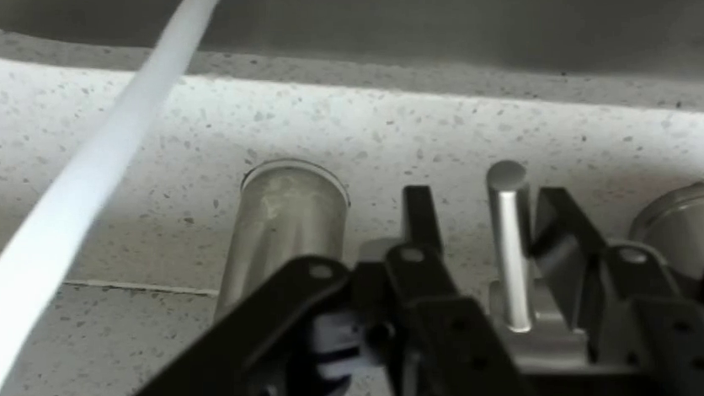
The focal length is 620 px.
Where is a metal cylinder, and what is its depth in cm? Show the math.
Position in the image: (291, 208)
Edge pixels: (232, 232), (340, 256)
Span in pixels = sqrt((340 - 232)**2 + (256 - 232)**2) = 111 px
True span ~ 4.1 cm
Distance = focal length * true span / span in pixels = 620 * 4.1 / 111 = 22.9 cm
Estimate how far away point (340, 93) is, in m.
0.223
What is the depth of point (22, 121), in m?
0.241
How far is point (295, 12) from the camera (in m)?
0.265
